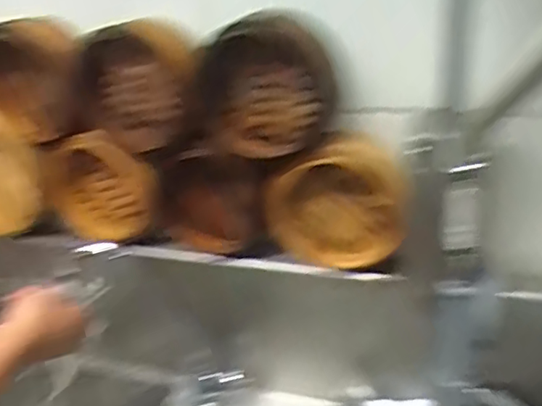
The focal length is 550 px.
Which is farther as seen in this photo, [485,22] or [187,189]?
[187,189]

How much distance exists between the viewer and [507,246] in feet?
1.837

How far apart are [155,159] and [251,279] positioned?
0.333 m

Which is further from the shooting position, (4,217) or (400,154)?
(4,217)

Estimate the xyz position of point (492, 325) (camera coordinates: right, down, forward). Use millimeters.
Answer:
(237, 132, 593)

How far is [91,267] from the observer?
0.659 m

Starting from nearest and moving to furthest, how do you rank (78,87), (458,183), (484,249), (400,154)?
(458,183) < (400,154) < (484,249) < (78,87)

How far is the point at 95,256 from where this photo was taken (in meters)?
0.648

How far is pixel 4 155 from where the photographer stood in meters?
0.742

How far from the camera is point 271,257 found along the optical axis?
0.655 m

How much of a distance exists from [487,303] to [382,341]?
0.155 metres

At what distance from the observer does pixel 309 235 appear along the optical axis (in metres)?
0.636

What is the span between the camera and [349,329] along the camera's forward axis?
722 millimetres

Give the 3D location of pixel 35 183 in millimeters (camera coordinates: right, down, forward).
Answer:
(-324, -27, 762)

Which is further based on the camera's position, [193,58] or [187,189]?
[187,189]

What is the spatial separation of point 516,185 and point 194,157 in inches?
13.22

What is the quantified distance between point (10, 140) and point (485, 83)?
1.882ft

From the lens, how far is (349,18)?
1129mm

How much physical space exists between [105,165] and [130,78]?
141mm

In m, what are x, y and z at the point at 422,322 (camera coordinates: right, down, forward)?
(0.173, 0.136, 0.630)

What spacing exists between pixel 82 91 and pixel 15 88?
0.090 meters

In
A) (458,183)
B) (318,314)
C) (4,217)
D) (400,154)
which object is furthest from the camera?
(4,217)

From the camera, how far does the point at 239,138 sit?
610 millimetres
